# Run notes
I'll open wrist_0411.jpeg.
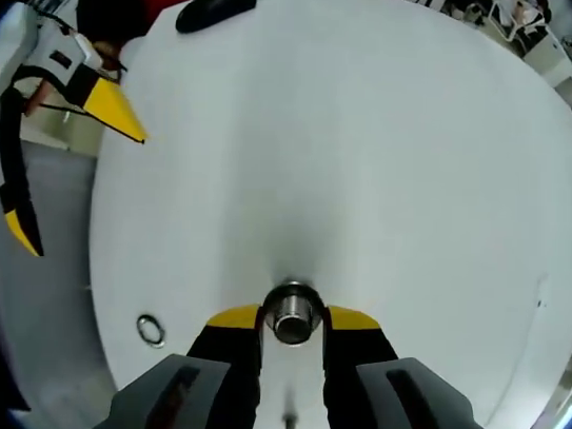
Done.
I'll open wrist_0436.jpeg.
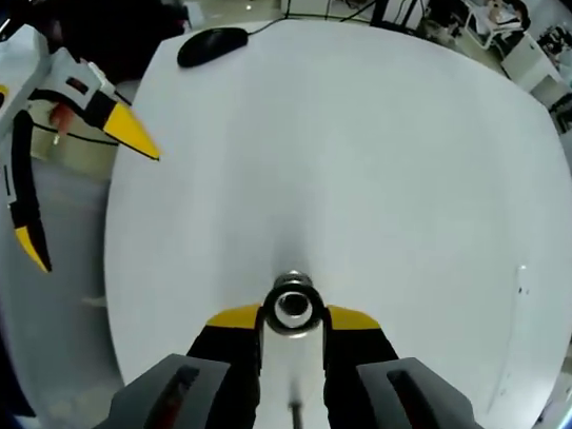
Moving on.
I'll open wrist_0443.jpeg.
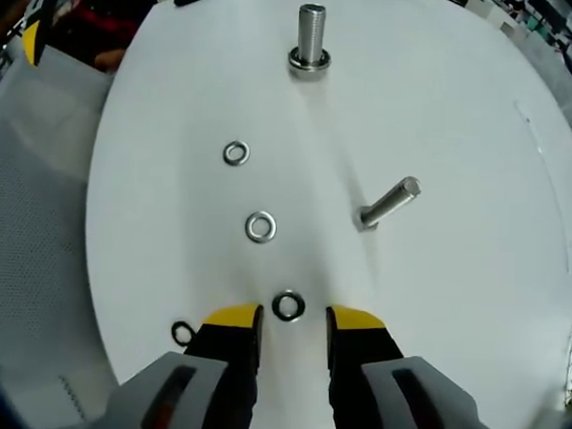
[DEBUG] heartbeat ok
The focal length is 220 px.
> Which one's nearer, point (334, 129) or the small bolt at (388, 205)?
It looks like the small bolt at (388, 205) is nearer.
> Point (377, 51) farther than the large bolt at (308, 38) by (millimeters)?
Roughly 54 mm farther from the camera.
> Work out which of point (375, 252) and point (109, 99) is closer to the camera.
Point (375, 252) is the nearer one.
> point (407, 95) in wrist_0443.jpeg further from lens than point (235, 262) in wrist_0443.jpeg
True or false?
True.
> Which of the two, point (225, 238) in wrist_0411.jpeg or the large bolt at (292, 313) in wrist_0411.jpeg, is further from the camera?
Looks like point (225, 238) in wrist_0411.jpeg.
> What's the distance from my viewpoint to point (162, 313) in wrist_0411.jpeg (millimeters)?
Somewhere near 163 mm.
